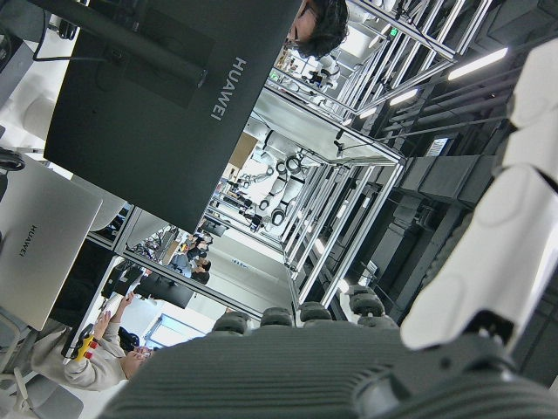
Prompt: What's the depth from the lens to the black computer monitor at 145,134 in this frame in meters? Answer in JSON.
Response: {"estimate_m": 0.704}

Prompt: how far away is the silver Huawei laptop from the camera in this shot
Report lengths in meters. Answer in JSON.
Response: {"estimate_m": 0.836}

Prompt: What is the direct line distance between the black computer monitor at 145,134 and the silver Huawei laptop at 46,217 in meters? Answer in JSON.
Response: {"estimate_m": 0.318}

